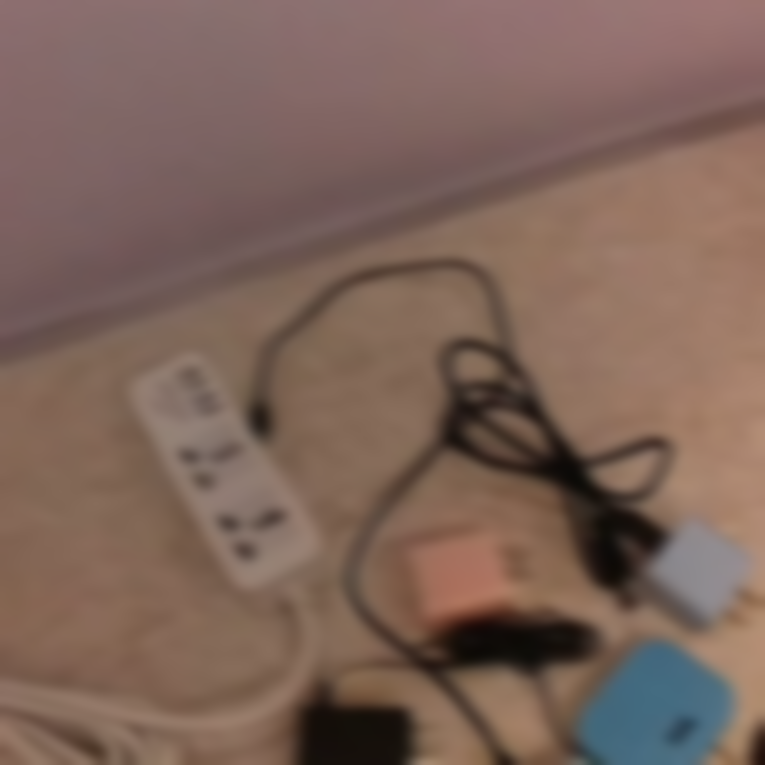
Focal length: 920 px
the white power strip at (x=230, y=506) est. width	48 millimeters.
